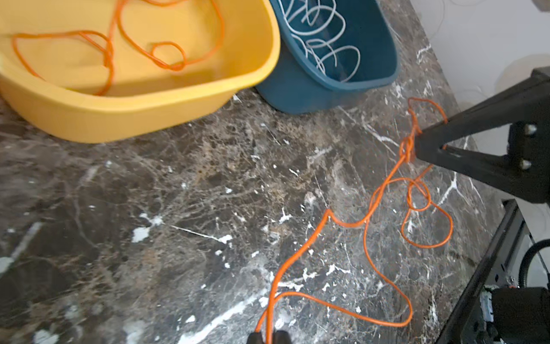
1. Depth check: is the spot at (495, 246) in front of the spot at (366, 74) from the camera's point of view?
nope
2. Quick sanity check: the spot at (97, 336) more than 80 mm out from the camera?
yep
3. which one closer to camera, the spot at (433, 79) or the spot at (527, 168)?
the spot at (527, 168)
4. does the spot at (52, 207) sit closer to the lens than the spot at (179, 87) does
yep
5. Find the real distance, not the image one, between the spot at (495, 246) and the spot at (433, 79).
281 mm
